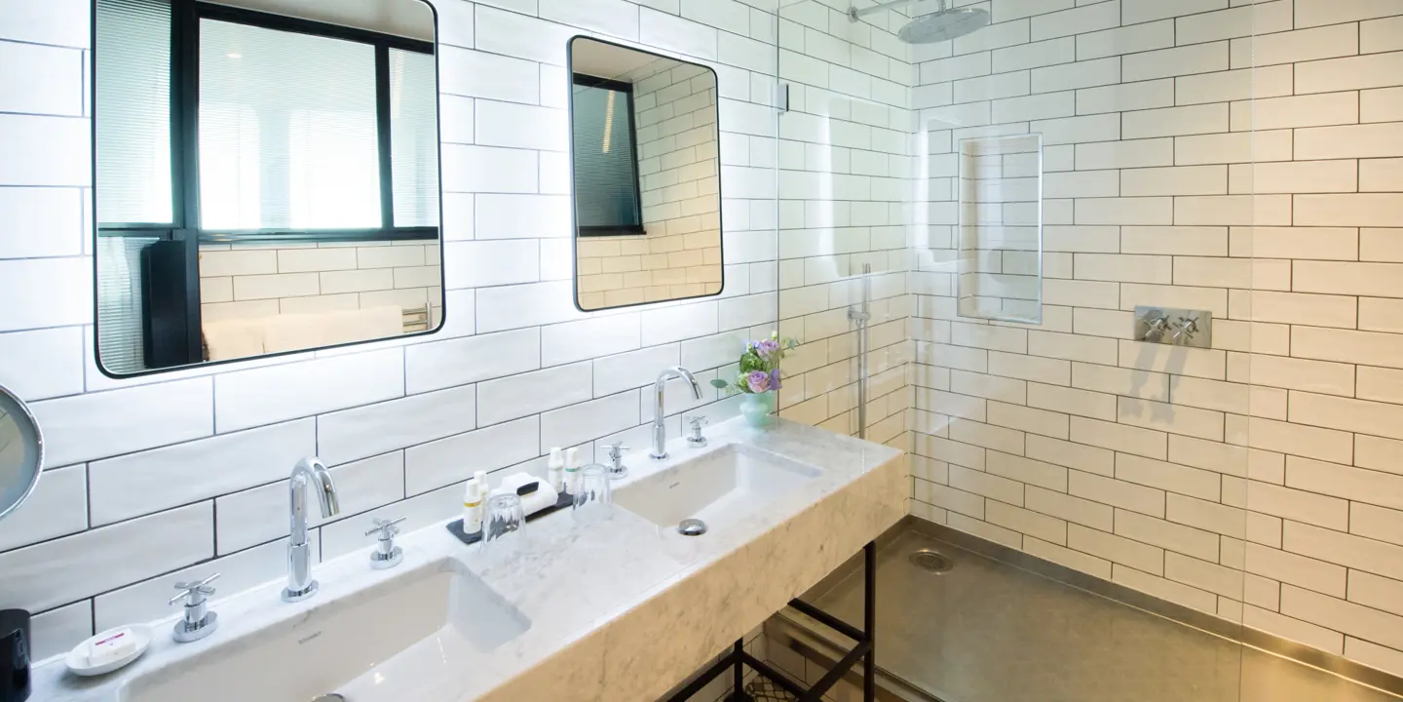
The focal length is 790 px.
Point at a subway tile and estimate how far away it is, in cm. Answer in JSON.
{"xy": [204, 484], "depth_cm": 94.4}
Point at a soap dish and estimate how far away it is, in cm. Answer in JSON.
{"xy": [120, 663], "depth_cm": 83.0}
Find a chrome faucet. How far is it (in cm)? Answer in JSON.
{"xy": [300, 524], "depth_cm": 95.0}
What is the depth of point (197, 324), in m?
0.934
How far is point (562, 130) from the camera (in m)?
1.273
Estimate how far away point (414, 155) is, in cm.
109.8
